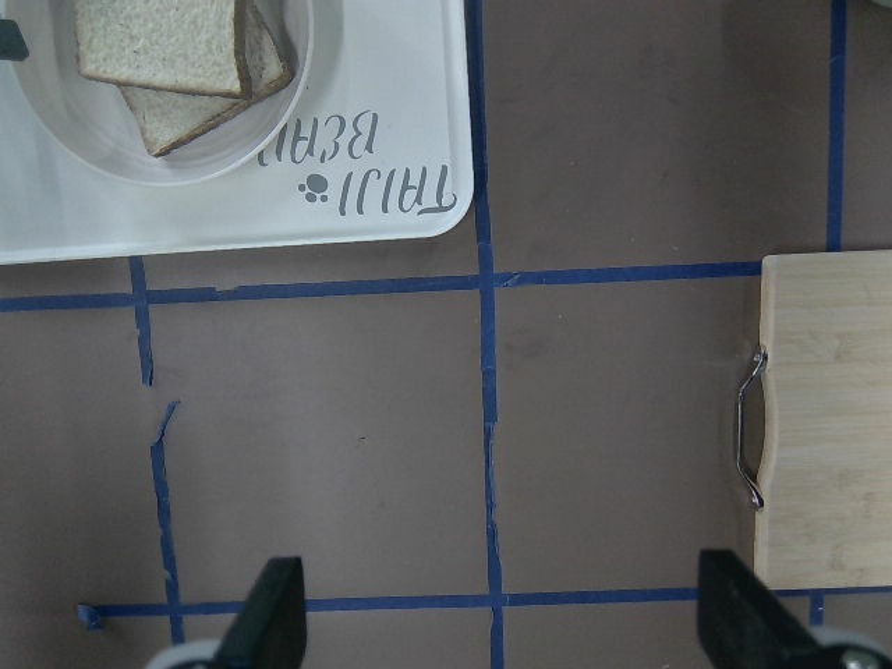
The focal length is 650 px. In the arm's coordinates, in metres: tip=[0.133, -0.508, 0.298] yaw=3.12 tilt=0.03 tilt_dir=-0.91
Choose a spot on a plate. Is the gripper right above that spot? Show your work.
Plate: at (85, 112)
Spot straight below the gripper: (478, 384)
Error right in the image ≈ -0.263 m
Error up in the image ≈ 0.193 m
Image right, in the arm's axes = (cos(yaw), sin(yaw)) = (cos(3.12), sin(3.12)) = (-1.000, 0.022)
Image up, in the arm's axes = (-sin(yaw), cos(yaw)) = (-0.022, -1.000)
Move = error right * image right + error up * image up = -0.263 * (-1.000, 0.022) + 0.193 * (-0.022, -1.000) = (0.259, -0.199) m
New position = tip + move = (0.133, -0.508) + (0.259, -0.199) = (0.392, -0.707) m
Length of the move = sqrt(0.259^2 + (-0.199)^2) = 0.327 m
Lined up (within 0.02 m)? 0.327 >= 0.02, so no
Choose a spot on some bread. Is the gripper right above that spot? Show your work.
Bread: at (165, 45)
Spot straight below the gripper: (478, 384)
Error right in the image ≈ -0.189 m
Error up in the image ≈ 0.221 m
Image right, in the arm's axes = (cos(yaw), sin(yaw)) = (cos(3.12), sin(3.12)) = (-1.000, 0.022)
Image up, in the arm's axes = (-sin(yaw), cos(yaw)) = (-0.022, -1.000)
Move = error right * image right + error up * image up = -0.189 * (-1.000, 0.022) + 0.221 * (-0.022, -1.000) = (0.184, -0.225) m
New position = tip + move = (0.133, -0.508) + (0.184, -0.225) = (0.317, -0.733) m
Length of the move = sqrt(0.184^2 + (-0.225)^2) = 0.291 m
Lined up (within 0.02 m)? 0.291 >= 0.02, so no
